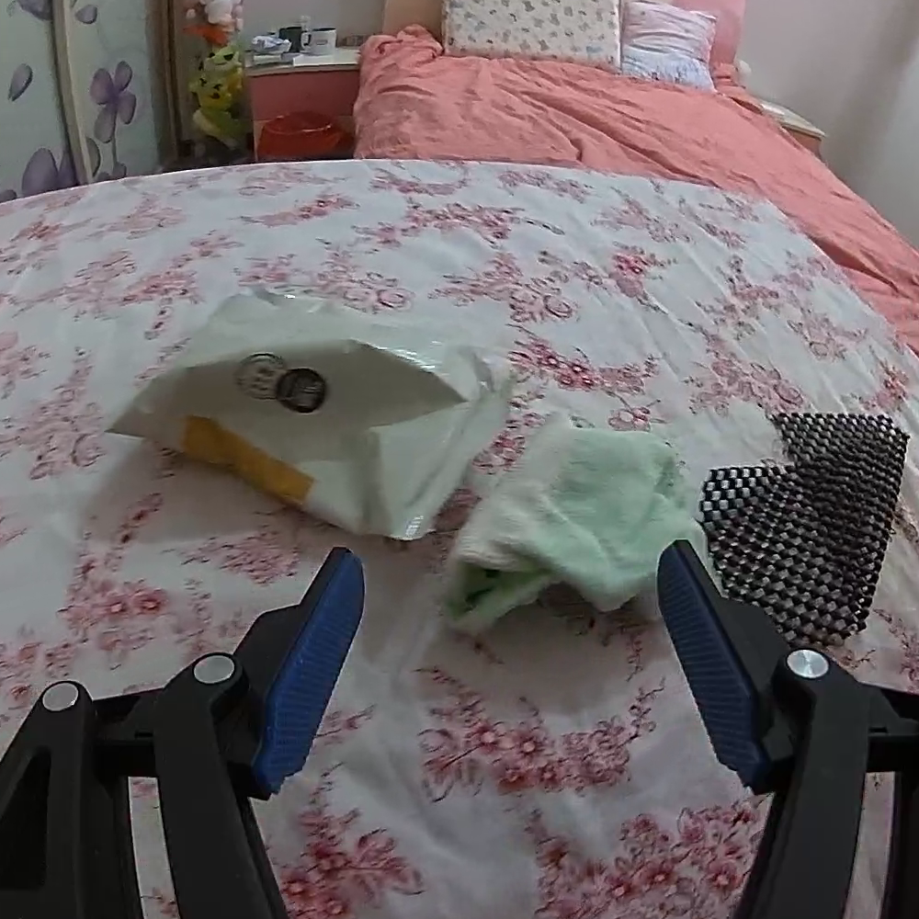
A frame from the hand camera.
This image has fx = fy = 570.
Let's figure out how wide the white plastic bag near [355, 416] is. Report lengths in cm. Answer in JSON.

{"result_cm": 6.7}

The white plastic bag near [355, 416] and the pink nightstand: which is further from the camera? Answer in JSON.

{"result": "pink nightstand"}

i need the depth for the red-flowered cloth near [513, 815]
Report lengths in cm. Answer in JSON.

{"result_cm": 12.1}

